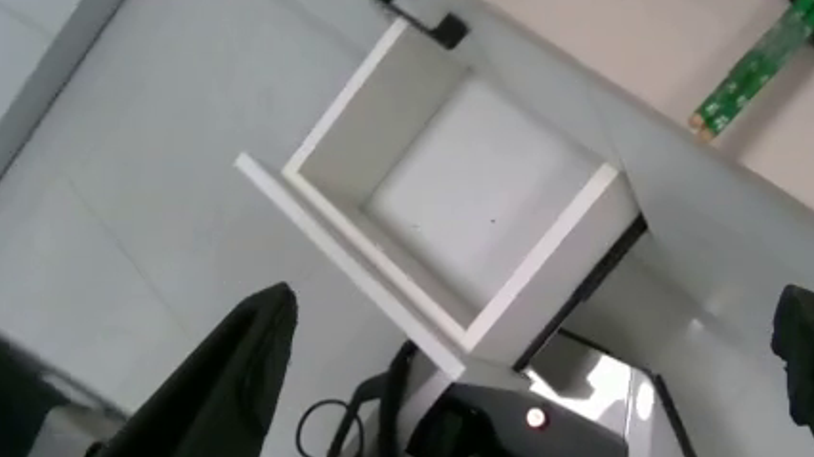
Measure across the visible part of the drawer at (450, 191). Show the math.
Physical size ≈ 35.0 cm
Edge pixels: (344, 86), (565, 304)
Size in pixels = sqrt((565 - 344)^2 + (304 - 86)^2) = 310 px
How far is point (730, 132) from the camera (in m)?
0.274
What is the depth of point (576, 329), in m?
1.016
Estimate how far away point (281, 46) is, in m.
1.323
